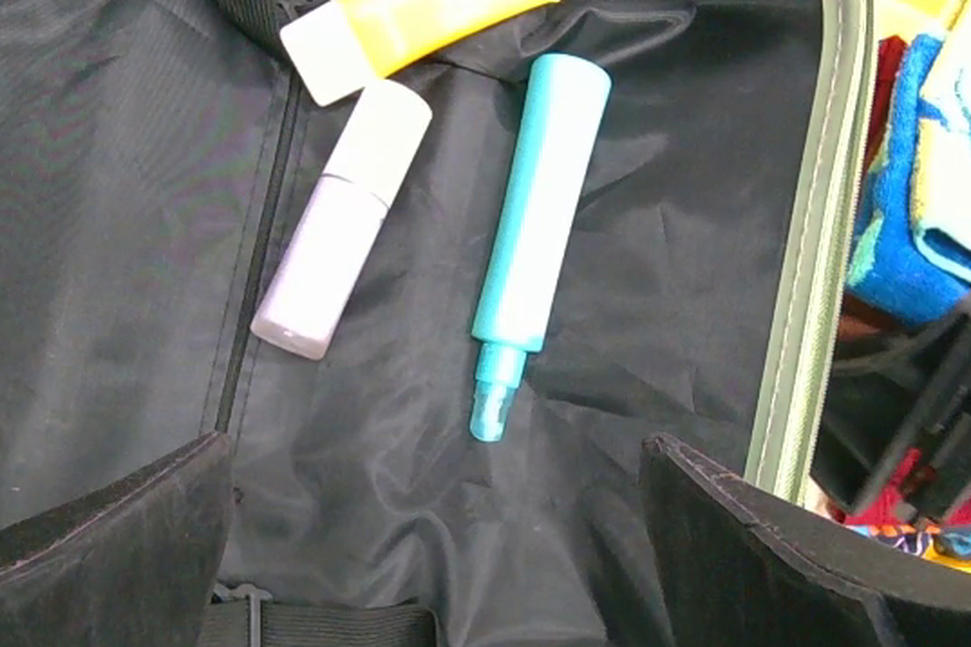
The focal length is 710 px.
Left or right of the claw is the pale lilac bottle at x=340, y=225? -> Left.
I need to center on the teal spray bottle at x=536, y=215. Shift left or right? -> Right.
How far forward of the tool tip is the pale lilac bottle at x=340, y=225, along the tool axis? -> 14.3 centimetres.
